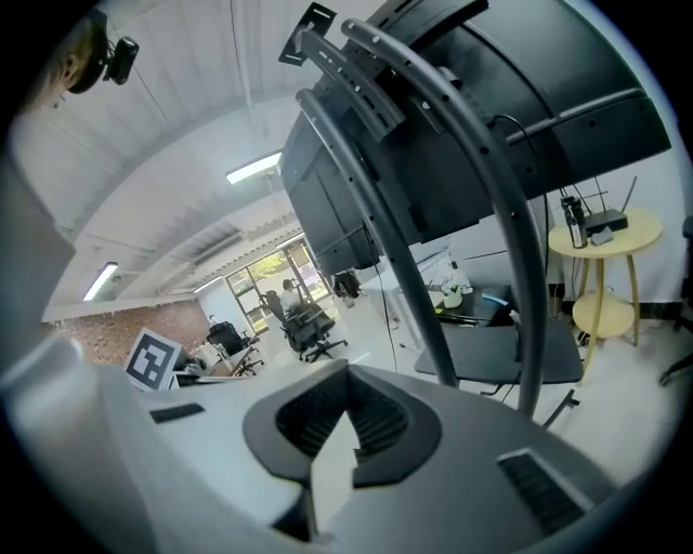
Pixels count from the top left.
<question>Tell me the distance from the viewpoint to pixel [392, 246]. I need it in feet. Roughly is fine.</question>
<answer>1 ft.</answer>
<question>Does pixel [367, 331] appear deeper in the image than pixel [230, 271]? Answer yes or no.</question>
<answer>No.</answer>
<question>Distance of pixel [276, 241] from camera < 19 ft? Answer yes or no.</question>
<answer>Yes.</answer>
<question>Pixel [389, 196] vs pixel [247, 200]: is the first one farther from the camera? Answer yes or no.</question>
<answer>No.</answer>
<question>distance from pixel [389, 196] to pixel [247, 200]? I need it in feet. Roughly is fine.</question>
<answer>10 ft.</answer>
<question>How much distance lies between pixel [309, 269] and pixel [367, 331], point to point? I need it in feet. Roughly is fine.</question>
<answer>8 ft.</answer>
